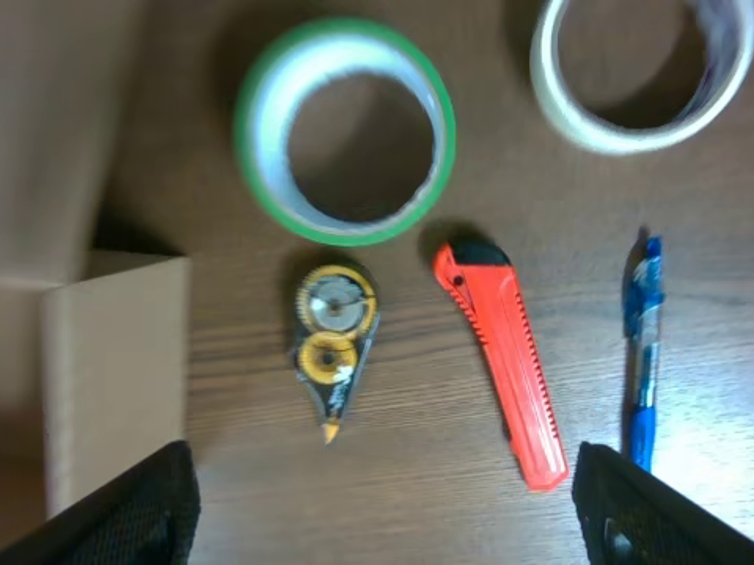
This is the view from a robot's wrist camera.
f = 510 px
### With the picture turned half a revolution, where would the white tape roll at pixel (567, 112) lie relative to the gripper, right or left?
left

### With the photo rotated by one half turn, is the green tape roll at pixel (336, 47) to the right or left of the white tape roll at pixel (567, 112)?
right

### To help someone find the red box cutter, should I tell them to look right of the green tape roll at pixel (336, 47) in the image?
yes

